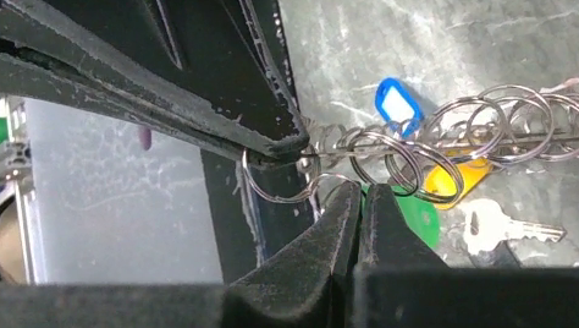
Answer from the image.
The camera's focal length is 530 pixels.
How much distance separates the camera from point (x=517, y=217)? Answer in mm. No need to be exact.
256 millimetres
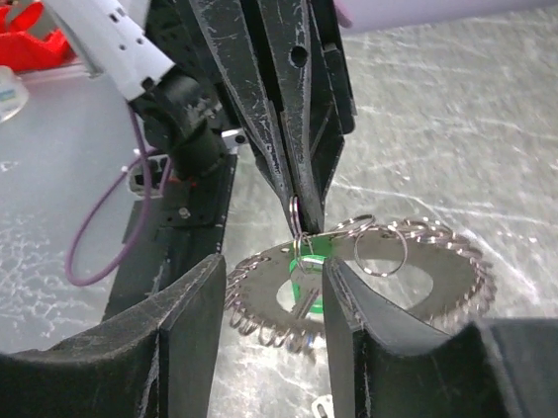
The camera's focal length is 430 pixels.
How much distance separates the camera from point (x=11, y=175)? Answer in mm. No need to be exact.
651 millimetres
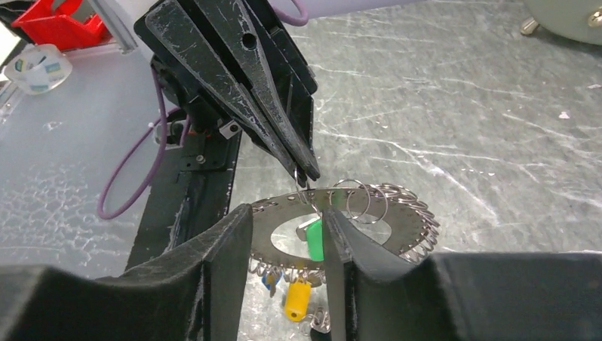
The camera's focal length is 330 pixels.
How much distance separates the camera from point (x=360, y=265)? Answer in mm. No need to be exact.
77 millimetres
